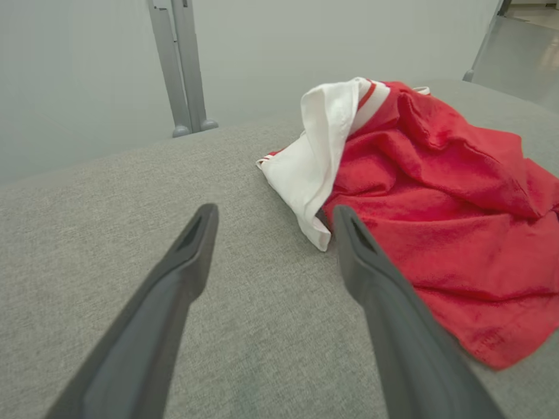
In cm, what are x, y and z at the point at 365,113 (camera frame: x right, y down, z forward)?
(5.2, -5.9, 17.7)

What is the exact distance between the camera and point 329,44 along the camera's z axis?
68.6 cm

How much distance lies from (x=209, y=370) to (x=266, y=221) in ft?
0.37

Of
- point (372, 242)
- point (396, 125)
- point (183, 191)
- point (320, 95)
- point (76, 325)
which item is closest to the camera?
point (372, 242)

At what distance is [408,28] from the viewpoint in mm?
773

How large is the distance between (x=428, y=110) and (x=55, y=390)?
27.9 cm

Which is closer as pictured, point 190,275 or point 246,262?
point 190,275

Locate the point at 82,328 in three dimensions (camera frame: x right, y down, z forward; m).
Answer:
(-0.117, 0.071, 0.164)

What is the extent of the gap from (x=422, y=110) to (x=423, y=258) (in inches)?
3.83

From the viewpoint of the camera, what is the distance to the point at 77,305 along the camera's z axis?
0.17m

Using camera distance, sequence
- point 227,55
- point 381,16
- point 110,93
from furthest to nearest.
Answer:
point 381,16 > point 227,55 > point 110,93

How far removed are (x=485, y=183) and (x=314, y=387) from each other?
162 mm

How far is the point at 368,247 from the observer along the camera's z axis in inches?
3.47

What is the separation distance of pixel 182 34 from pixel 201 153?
0.35 m

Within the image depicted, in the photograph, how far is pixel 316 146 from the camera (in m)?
0.15

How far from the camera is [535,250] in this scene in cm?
19.6

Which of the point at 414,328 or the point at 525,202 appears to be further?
the point at 525,202

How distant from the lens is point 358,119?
0.18m

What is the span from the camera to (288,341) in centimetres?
16.6

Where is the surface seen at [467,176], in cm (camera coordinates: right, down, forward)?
(12.3, -2.2, 19.4)

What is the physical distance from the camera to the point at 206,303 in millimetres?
180

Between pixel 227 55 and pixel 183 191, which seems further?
pixel 227 55

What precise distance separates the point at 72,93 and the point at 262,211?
48.1 centimetres
